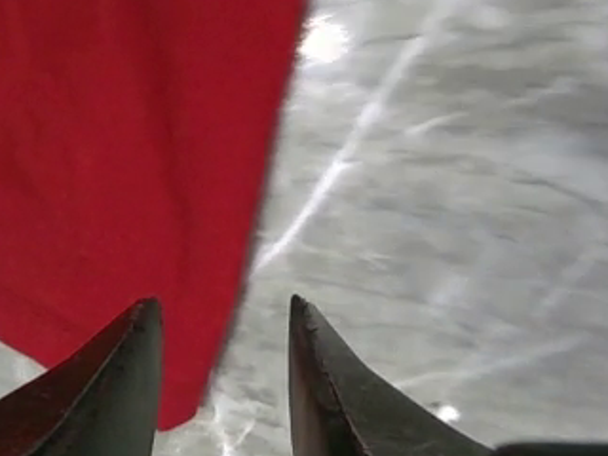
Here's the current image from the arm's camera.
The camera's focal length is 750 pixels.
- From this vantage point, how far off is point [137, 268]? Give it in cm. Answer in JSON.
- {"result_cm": 26}
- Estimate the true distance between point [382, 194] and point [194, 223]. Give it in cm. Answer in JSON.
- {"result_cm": 6}
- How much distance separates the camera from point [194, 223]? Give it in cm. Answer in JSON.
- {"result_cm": 24}
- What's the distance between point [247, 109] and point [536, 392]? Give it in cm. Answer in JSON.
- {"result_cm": 13}
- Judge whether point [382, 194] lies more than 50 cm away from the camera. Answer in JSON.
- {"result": false}
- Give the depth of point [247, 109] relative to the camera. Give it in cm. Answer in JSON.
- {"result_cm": 22}
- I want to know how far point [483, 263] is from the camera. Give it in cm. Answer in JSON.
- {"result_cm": 23}
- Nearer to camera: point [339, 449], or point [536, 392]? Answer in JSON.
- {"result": "point [339, 449]"}
